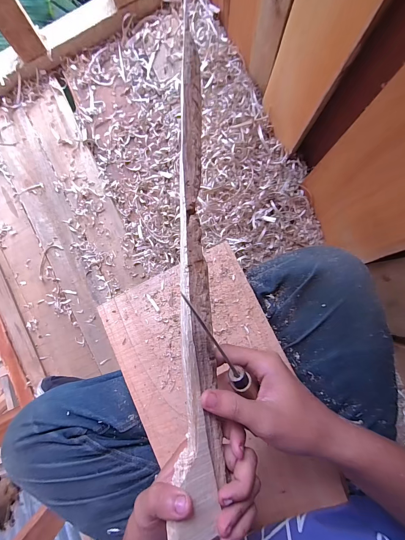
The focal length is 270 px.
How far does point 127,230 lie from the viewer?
54.9 cm

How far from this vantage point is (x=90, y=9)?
0.551 meters

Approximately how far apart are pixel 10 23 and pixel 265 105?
44.7 centimetres

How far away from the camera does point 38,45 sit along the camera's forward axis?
53.0cm

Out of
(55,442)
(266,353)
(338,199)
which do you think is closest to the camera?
(266,353)

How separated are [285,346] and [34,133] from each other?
62.9 cm

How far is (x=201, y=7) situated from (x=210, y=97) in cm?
16.9

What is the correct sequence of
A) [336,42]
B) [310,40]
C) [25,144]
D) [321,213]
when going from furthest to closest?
[25,144] > [321,213] > [310,40] > [336,42]

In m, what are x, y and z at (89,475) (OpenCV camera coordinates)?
(-0.140, 0.256, 0.303)

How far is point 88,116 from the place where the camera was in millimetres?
577

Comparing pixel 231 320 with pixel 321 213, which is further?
pixel 321 213

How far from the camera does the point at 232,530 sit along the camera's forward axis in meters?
0.194

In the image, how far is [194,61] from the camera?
0.258 meters

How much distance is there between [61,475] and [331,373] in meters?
0.350

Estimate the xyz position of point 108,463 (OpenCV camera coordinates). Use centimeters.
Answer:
(-11.8, 24.4, 30.9)

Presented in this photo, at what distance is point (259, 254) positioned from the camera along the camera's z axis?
1.777ft

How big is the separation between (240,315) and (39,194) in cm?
49.2

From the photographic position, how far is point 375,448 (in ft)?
0.706

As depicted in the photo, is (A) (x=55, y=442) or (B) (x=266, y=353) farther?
(A) (x=55, y=442)

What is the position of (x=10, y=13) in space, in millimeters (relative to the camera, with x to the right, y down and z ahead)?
(-312, -409, 469)

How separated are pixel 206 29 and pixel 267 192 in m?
0.329

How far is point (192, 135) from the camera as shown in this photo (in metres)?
0.246

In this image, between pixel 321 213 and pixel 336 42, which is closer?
pixel 336 42
